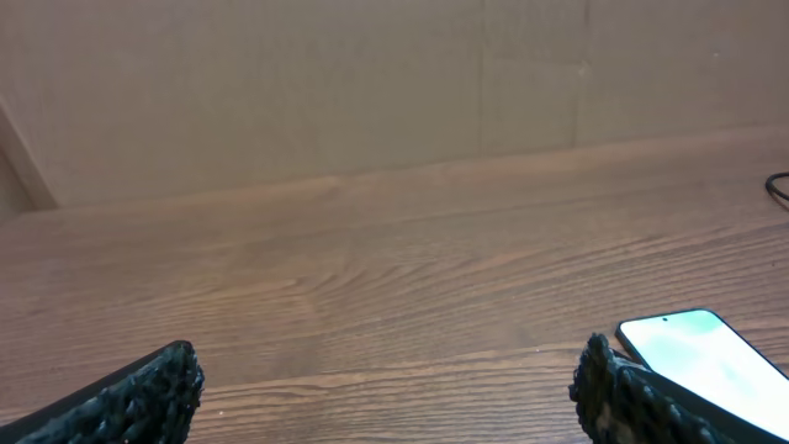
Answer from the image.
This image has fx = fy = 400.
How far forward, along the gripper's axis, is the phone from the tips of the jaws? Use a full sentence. Counting only the direction the gripper points, the phone is ahead of the jaw tips by 14.1 centimetres.
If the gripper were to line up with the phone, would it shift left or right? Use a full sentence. Aligning the TCP with the phone requires a shift to the right.
